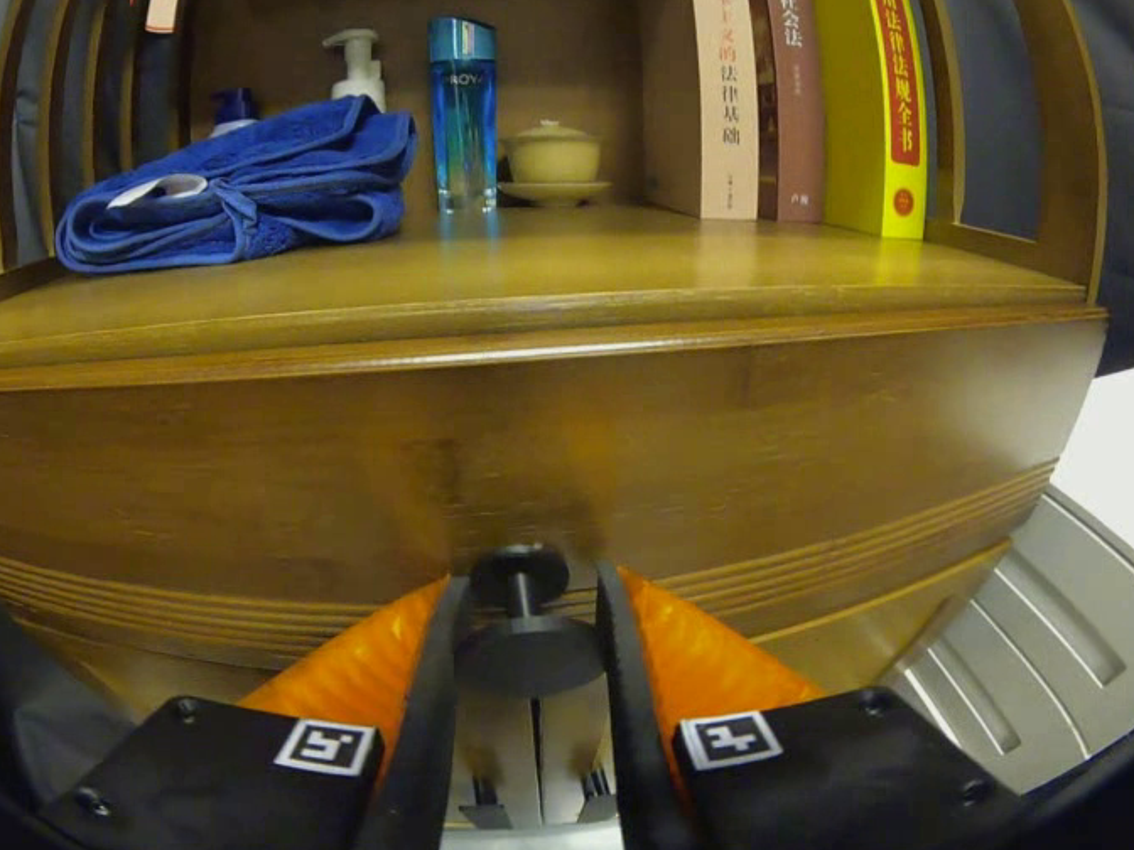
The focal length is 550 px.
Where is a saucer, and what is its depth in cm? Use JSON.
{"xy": [549, 194], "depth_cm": 39.3}
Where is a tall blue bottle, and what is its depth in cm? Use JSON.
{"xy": [459, 37], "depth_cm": 34.9}
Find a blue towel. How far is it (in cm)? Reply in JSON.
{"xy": [279, 186], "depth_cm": 20.9}
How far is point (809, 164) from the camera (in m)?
0.312
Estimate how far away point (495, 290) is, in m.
0.140
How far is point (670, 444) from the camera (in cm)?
13.3
